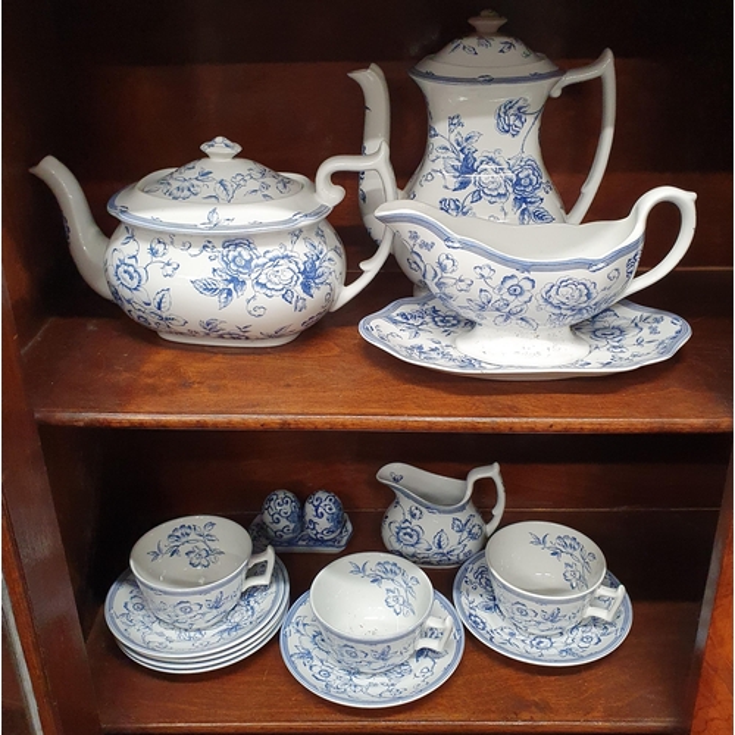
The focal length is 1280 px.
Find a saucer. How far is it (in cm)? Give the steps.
Location: (603, 335)
Edges: (362, 335), (685, 341)
Apparent size = sqrt((685 - 362)^2 + (341 - 335)^2) = 323 px
Real size ≈ 23.2 cm
Depth = focal length * real size / apparent size = 1280 * 23.2 / 323 = 91.9 cm
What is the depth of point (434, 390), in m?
0.878
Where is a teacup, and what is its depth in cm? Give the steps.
Location: (197, 569)
Edges: (137, 579), (274, 556)
Apparent size = sqrt((274 - 137)^2 + (579 - 556)^2) = 139 px
Real size ≈ 11.7 cm
Depth = focal length * real size / apparent size = 1280 * 11.7 / 139 = 107.7 cm
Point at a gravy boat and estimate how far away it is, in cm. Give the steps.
Location: (531, 272)
Edges: (422, 278), (675, 266)
Apparent size = sqrt((675 - 422)^2 + (278 - 266)^2) = 253 px
Real size ≈ 17.2 cm
Depth = focal length * real size / apparent size = 1280 * 17.2 / 253 = 87.0 cm
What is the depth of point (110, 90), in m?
1.010
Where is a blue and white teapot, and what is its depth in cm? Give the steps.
Location: (219, 246)
Edges: (69, 240), (387, 255)
Apparent size = sqrt((387 - 69)^2 + (255 - 240)^2) = 318 px
Real size ≈ 22.3 cm
Depth = focal length * real size / apparent size = 1280 * 22.3 / 318 = 89.8 cm
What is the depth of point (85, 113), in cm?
101.5
